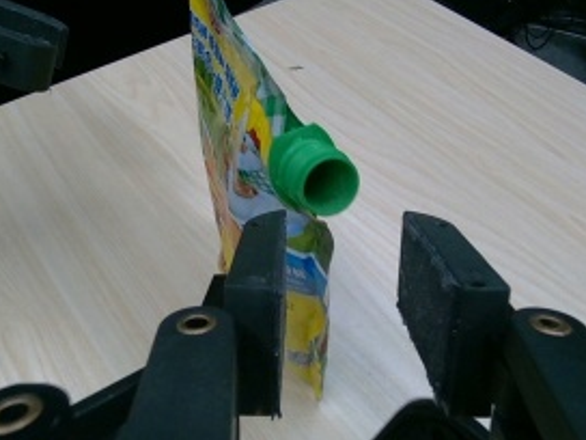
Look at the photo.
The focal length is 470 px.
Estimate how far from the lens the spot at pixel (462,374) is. 76 millimeters
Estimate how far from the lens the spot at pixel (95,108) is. 405 millimeters
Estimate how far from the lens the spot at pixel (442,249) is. 84 millimeters
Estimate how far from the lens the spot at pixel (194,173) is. 364 millimeters
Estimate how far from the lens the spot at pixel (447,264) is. 79 millimeters
